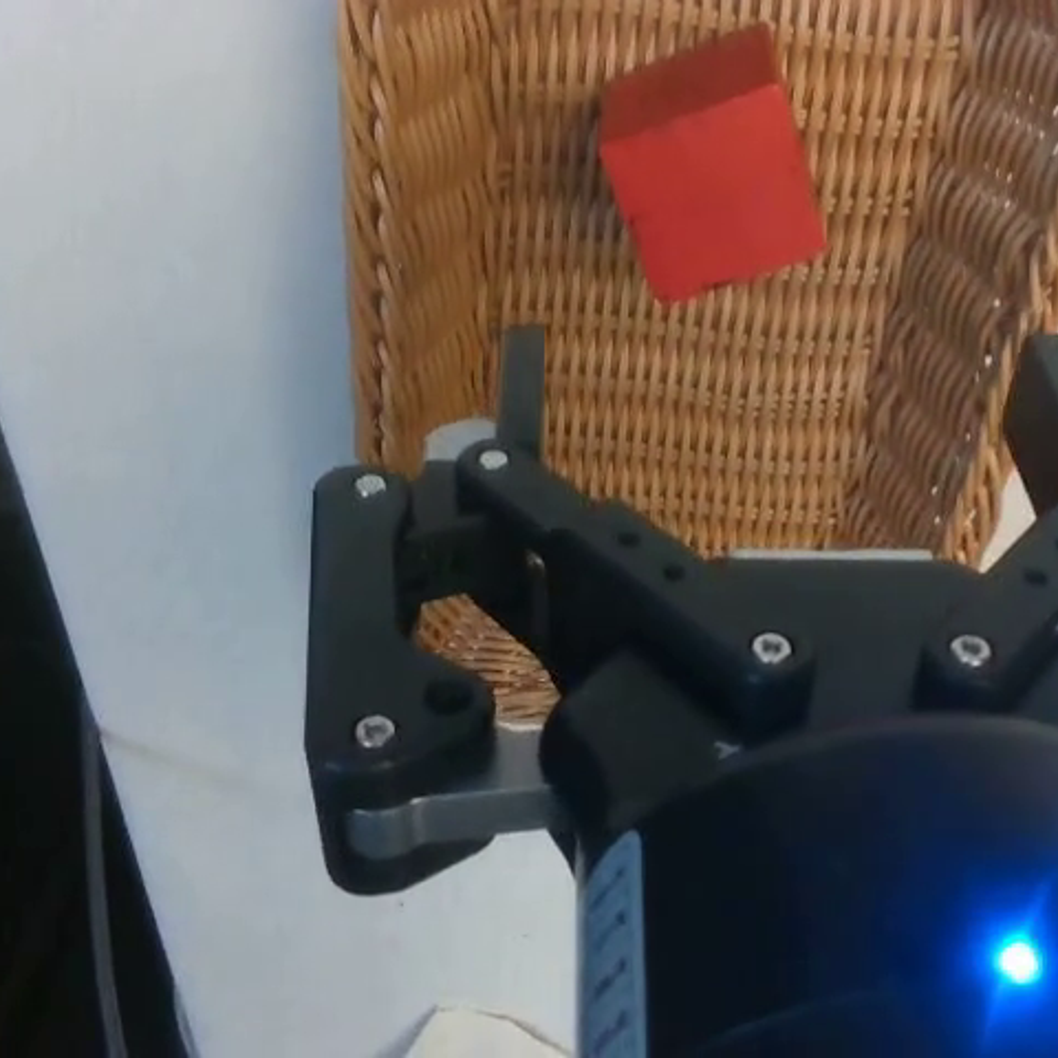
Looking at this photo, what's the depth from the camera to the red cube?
347 mm
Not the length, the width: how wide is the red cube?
50 mm
